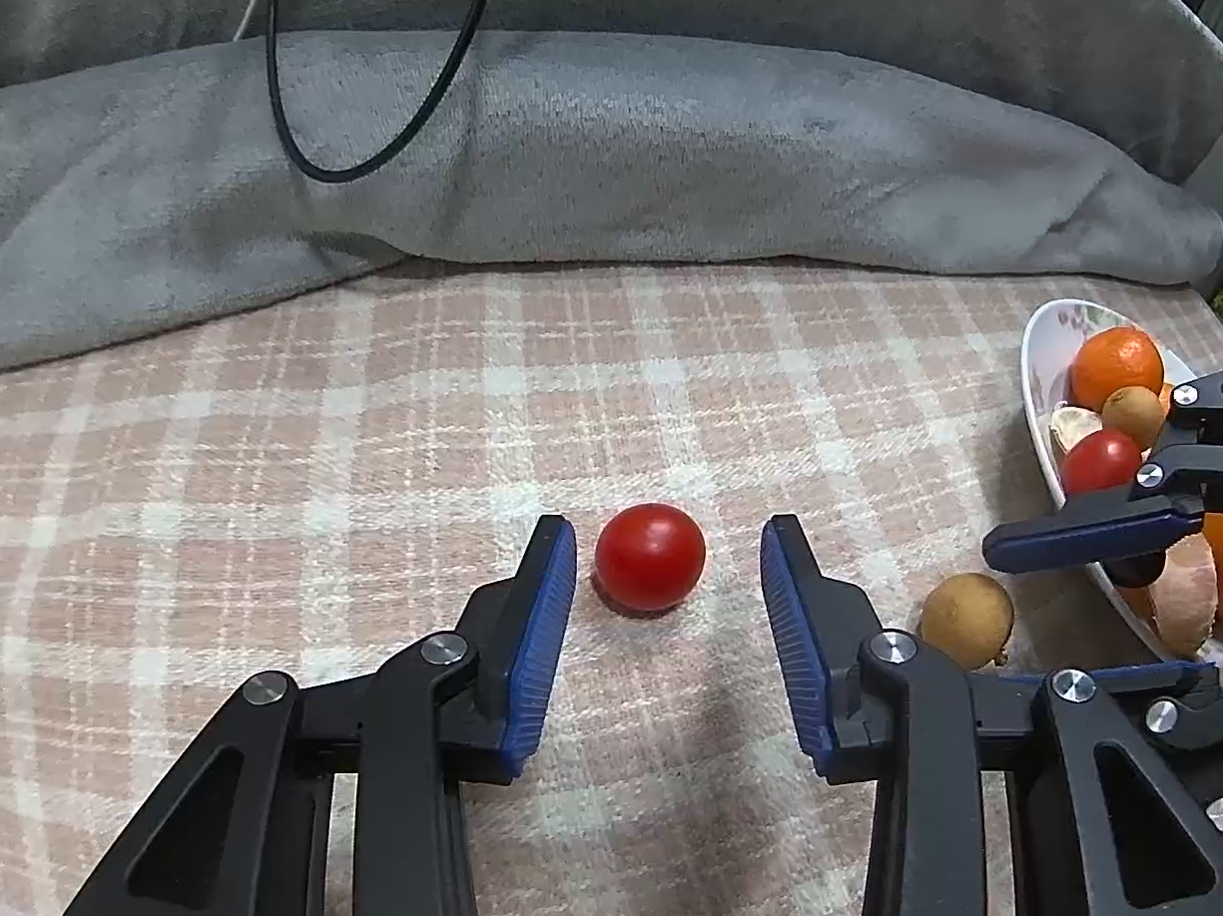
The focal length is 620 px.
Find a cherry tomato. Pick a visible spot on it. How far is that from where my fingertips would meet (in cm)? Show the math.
Where the fingertips would meet: at (668, 533), depth: about 13.1 cm
Cherry tomato: at (649, 557), depth: about 13.1 cm
Forward = object depth - fingertip depth = 13.1 - 13.1 = 0.0 cm
Right of the fingertips: about -0.4 cm
Down from the fingertips: about 0.6 cm
Distance = sqrt(forward^2 + right^2 + down^2) = sqrt(0.0^2 + (-0.4)^2 + 0.6^2) = 0.7 cm
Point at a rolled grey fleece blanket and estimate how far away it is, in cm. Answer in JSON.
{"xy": [642, 151], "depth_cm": 18.9}
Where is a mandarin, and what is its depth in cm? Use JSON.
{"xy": [1116, 365], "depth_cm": 19.3}
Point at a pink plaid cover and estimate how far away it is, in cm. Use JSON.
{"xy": [303, 470], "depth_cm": 14.0}
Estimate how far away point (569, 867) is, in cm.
9.7
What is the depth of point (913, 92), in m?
0.235
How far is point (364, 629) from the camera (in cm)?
12.0
